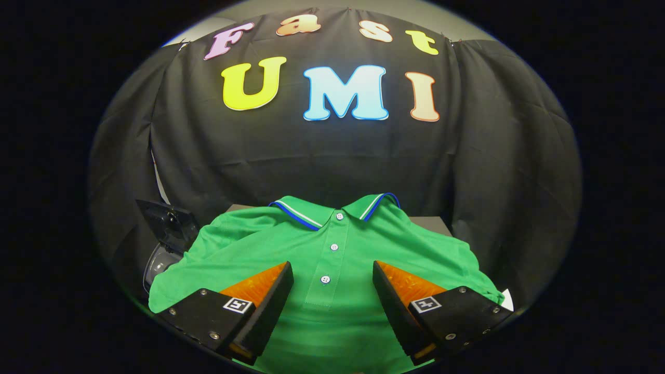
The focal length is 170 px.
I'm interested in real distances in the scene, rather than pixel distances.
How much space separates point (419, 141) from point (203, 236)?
2.633 feet

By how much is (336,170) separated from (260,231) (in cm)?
57.3

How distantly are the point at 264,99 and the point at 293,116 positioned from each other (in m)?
0.170

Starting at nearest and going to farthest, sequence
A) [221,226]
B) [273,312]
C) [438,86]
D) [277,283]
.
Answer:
1. [273,312]
2. [277,283]
3. [221,226]
4. [438,86]

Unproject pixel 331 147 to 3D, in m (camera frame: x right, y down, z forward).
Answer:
(-0.025, -0.223, 0.694)

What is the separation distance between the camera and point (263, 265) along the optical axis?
0.518 feet

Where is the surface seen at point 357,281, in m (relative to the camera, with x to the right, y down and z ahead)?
(0.020, 0.097, 0.145)

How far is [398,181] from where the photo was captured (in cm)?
75.3

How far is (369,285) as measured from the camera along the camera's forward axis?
0.139 metres

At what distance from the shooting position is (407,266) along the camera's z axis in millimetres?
156

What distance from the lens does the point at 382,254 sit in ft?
0.569

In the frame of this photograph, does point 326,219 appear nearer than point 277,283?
No

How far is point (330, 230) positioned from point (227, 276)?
0.140m

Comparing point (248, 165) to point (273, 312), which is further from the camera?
point (248, 165)

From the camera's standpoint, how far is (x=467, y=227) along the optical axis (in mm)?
628

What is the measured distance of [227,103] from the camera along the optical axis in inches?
21.69

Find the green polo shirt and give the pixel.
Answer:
(332,322)

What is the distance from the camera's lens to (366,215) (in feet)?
0.655
